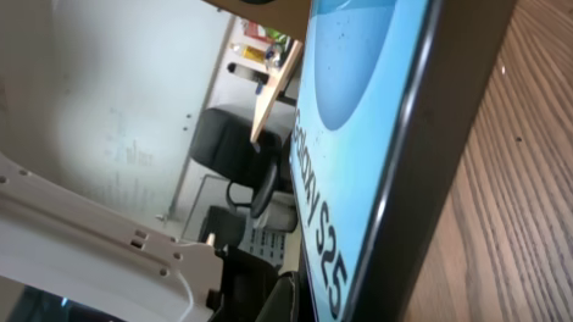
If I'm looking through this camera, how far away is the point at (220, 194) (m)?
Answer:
I'd estimate 3.145 meters.
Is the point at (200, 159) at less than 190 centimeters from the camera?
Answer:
No
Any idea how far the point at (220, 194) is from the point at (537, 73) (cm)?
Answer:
approx 298.2 centimeters
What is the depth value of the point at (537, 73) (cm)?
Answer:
Somewhere near 26.3 centimeters.
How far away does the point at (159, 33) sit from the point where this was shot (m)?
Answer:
Maybe 2.509 meters.
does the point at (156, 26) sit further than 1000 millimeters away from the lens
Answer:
Yes
